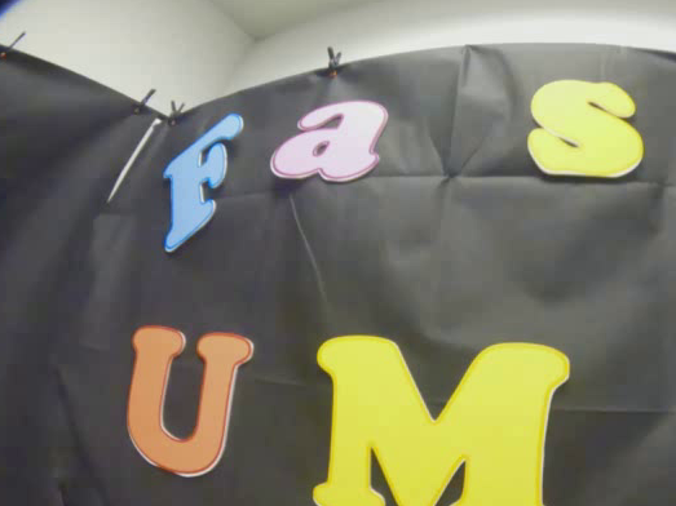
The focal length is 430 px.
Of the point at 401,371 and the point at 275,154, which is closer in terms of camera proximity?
the point at 401,371

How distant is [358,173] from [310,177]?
10.1cm

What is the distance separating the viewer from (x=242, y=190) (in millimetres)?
864

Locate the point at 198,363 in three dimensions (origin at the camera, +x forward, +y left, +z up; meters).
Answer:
(0.713, 0.269, -0.209)

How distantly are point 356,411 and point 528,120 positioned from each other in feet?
2.004

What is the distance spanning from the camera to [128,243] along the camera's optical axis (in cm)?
97.7

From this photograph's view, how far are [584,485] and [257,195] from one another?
2.635 feet

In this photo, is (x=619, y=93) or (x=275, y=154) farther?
(x=275, y=154)

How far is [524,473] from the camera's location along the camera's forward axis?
1.319 feet

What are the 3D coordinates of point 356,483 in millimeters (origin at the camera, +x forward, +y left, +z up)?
(500, -6, -363)

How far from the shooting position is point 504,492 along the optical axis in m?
0.402

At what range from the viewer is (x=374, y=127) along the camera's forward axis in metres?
0.784

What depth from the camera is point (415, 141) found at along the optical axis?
731mm

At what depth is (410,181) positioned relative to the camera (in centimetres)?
68.9

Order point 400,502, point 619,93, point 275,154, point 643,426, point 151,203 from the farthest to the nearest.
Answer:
1. point 151,203
2. point 275,154
3. point 619,93
4. point 400,502
5. point 643,426

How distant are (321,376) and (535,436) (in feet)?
1.072

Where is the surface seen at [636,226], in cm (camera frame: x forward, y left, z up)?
(48.0, -41.5, 6.8)

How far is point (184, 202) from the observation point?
945 mm

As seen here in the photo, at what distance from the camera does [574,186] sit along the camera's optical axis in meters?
0.550

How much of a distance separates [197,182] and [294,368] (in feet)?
1.940

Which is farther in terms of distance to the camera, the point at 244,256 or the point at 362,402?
the point at 244,256

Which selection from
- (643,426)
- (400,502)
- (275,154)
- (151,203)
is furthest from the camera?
(151,203)

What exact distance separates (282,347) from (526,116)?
1.990ft
